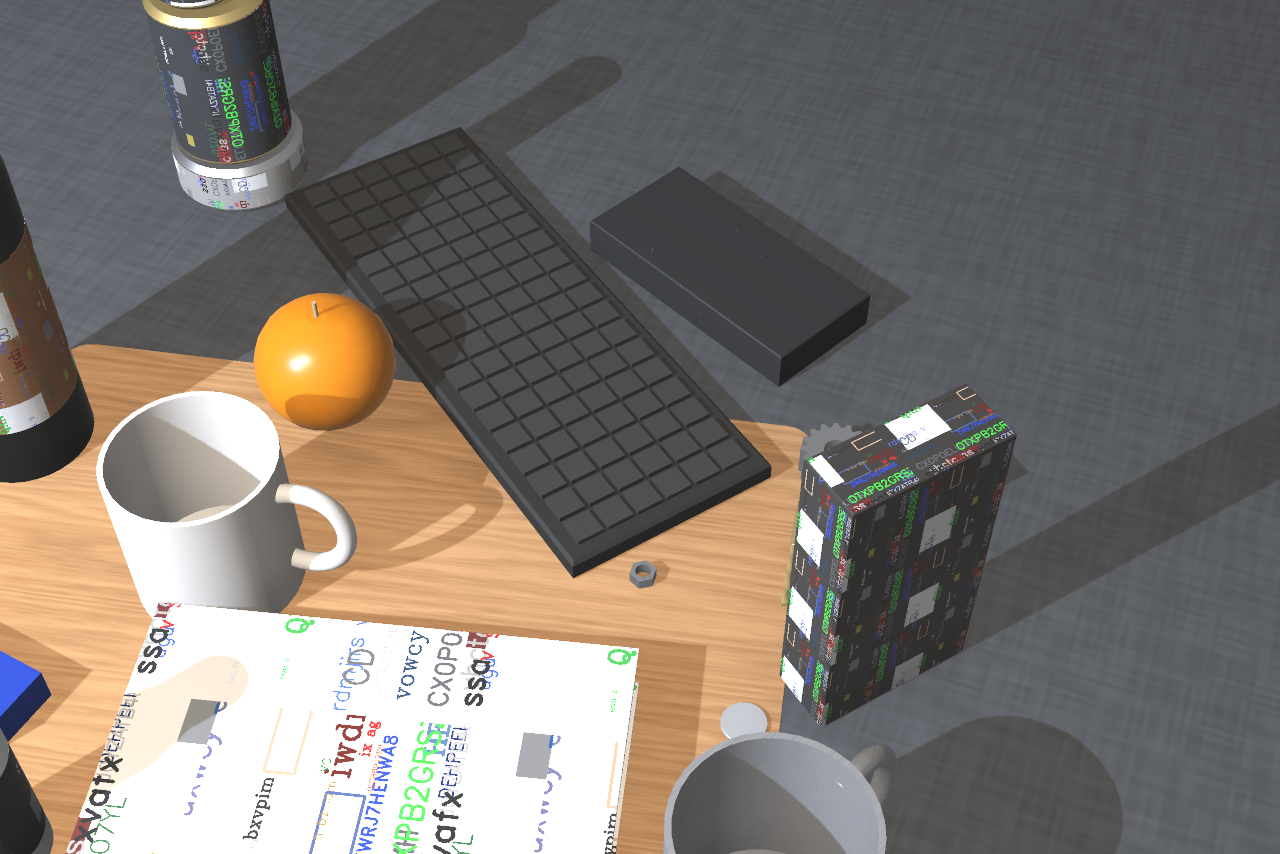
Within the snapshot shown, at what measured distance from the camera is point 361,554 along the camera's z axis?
92.0cm

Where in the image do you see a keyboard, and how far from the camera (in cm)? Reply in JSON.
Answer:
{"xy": [527, 350], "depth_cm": 99.9}

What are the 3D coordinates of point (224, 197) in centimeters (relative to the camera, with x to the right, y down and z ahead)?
(-26.8, -14.8, 109.4)

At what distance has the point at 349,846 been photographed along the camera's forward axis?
0.770 meters

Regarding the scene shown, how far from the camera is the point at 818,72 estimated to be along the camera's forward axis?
120.8 cm

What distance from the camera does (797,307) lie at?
1013 mm

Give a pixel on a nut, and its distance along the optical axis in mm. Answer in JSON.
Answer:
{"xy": [642, 568], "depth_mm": 910}

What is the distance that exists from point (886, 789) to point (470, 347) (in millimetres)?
378

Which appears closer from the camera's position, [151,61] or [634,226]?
[634,226]

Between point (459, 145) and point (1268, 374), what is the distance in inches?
20.88

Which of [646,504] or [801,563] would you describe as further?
[646,504]

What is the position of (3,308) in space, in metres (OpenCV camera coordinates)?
(-0.325, -0.061, 0.868)

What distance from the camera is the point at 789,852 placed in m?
0.796

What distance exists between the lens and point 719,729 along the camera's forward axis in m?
0.847

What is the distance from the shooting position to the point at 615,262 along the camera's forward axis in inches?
42.04

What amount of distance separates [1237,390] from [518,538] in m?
0.434

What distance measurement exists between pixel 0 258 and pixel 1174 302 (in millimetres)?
682

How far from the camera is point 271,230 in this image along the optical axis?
1095mm

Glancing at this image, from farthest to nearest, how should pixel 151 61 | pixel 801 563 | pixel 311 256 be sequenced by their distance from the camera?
1. pixel 151 61
2. pixel 311 256
3. pixel 801 563
